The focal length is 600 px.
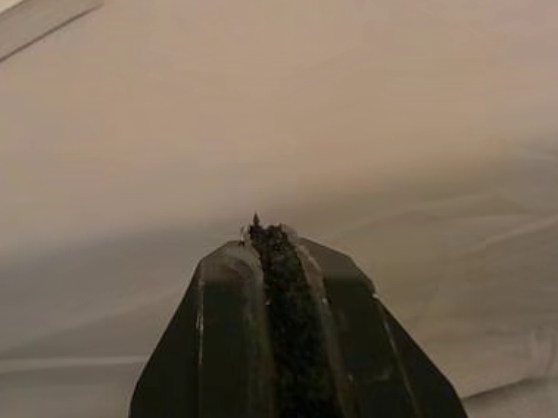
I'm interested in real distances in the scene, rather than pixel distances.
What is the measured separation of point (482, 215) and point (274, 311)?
0.407ft

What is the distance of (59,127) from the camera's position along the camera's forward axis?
161 millimetres

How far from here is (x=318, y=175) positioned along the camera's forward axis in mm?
164

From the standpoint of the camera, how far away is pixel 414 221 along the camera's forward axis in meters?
0.178

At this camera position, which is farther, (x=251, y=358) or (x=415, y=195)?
(x=415, y=195)

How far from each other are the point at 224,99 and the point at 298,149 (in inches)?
0.99

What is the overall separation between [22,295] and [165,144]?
0.194ft

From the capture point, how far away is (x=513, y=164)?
0.575 feet

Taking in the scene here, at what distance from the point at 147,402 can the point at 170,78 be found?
0.394 ft

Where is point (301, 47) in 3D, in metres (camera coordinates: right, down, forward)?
(0.006, -0.047, 0.176)

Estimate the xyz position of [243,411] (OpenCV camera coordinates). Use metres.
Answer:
(-0.004, 0.021, 0.062)

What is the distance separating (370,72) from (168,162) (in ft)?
0.206

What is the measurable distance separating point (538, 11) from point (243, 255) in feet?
0.466

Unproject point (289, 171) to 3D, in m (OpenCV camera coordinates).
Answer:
(0.002, -0.010, 0.163)

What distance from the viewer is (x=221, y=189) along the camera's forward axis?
0.159 meters

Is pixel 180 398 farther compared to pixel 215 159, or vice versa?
pixel 215 159

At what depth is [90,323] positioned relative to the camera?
0.179 metres

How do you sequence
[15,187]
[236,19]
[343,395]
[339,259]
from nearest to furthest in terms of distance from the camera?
[343,395], [339,259], [15,187], [236,19]

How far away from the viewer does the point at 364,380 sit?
67mm

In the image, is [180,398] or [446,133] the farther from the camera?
[446,133]

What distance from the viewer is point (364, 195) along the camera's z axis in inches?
6.60

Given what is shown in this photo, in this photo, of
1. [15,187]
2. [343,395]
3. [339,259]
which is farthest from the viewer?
[15,187]

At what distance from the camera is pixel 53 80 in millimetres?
166
